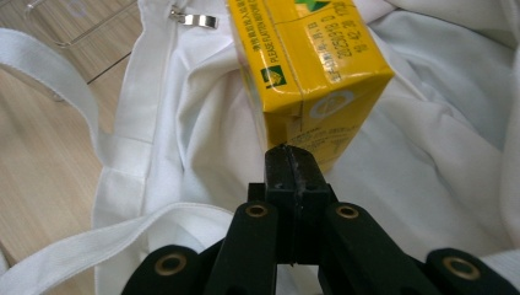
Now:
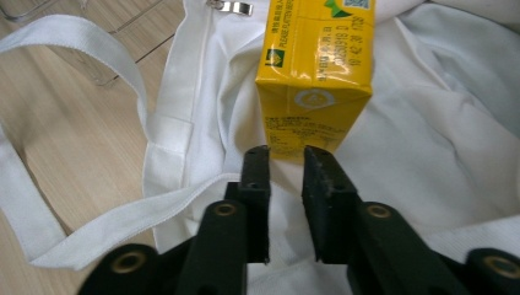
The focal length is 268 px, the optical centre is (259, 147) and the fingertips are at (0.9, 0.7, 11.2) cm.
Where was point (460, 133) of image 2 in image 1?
[440, 146]
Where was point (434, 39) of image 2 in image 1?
[408, 48]
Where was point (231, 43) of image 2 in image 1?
[193, 57]
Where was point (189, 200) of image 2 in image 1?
[137, 234]
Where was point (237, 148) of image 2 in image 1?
[194, 172]
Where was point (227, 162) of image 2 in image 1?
[185, 188]
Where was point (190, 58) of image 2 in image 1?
[152, 74]
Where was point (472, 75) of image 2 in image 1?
[449, 84]
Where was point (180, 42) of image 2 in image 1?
[139, 58]
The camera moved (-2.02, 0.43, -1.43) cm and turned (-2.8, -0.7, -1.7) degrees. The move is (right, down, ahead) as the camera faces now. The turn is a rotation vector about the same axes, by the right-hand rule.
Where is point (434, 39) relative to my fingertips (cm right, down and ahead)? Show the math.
Same point in image 1: (408, 48)
Lens distortion: small
Corrected for the turn = (408, 48) rotated by (2.8, 0.7, 1.7) degrees = (418, 37)
Parallax in x = 418 - 434 = -16 px
Pixels from centre = 418 - 259 = 159 px
Depth = (focal length * move right - pixels from centre * move ahead) / parallax = (268 * (-2.02) - 159 * (-1.43)) / (-16) = (-541.36 - (-227.37)) / (-16) = -313.99 / (-16) = 19.6 cm
Right of the camera: about 13.0 cm
Down from the camera: about -7.9 cm
From the fingertips = (right, down, depth) - fingertips = (13.0, -7.9, 19.6) - (0.9, 0.7, 11.2) = (12.1, -8.6, 8.4) cm
Between the fingers? no
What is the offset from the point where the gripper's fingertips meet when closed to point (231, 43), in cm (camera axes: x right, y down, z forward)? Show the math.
Same point in image 1: (193, 57)
Lens distortion: small
Corrected for the turn = (193, 57) rotated by (2.8, 0.7, 1.7) degrees = (198, 41)
Parallax in x = 198 - 231 = -33 px
Pixels from centre = 198 - 259 = -61 px
Depth = (focal length * move right - pixels from centre * move ahead) / parallax = (268 * (-2.02) - (-61) * (-1.43)) / (-33) = (-541.36 - 87.23) / (-33) = -628.59 / (-33) = 19.0 cm
Right of the camera = (x - centre x) * depth / focal length = (231 - 259) * 19.0 / 268 = -2.0 cm
Down from the camera = (y - centre y) * depth / focal length = (43 - 147) * 19.0 / 268 = -7.4 cm
From the fingertips = (right, down, depth) - fingertips = (-2.0, -7.4, 19.0) - (0.9, 0.7, 11.2) = (-2.9, -8.1, 7.8) cm
Between the fingers? no
